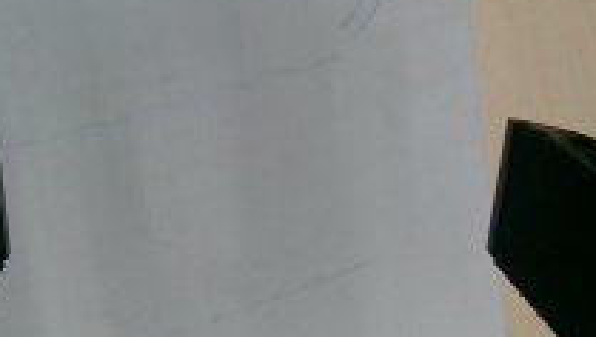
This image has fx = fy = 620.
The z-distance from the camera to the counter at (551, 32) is 26.0 cm.
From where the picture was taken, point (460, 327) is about 24.6 cm away.
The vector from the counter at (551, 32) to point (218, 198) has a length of 15.3 cm.
